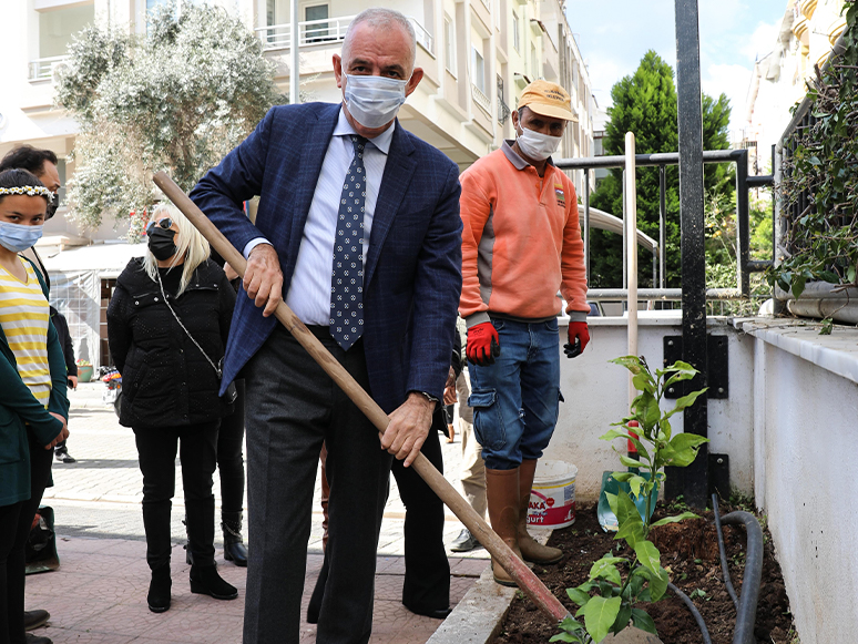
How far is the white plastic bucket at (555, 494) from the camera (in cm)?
448.8
